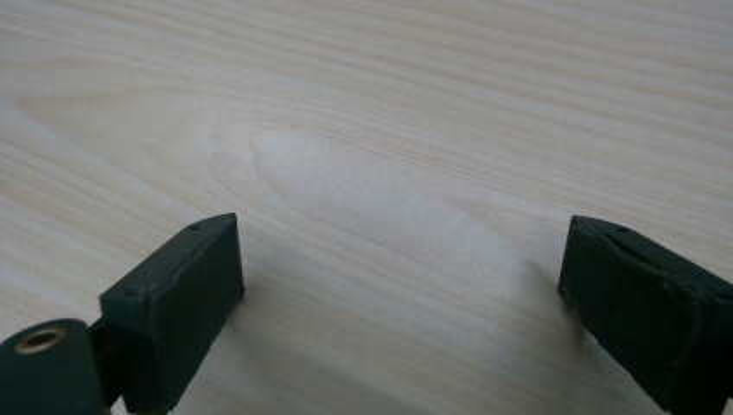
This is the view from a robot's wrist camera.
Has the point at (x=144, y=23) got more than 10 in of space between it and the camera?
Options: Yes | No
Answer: No
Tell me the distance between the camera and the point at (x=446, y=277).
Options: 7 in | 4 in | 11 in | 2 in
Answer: 4 in
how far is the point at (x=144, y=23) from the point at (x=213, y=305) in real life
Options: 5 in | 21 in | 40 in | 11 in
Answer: 5 in
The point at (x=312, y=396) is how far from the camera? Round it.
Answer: 3 in
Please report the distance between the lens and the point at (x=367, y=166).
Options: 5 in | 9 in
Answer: 5 in
